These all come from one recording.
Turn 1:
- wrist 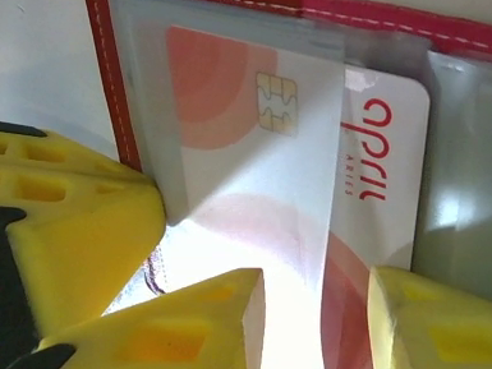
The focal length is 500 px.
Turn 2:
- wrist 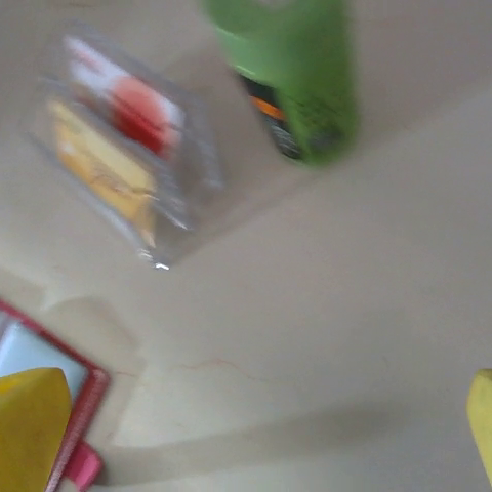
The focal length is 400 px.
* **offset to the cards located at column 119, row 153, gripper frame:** 7.5 cm to the left, 2.3 cm up, 13.2 cm forward.
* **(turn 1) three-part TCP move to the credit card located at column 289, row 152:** 0.6 cm to the left, 2.2 cm up, 1.5 cm forward.
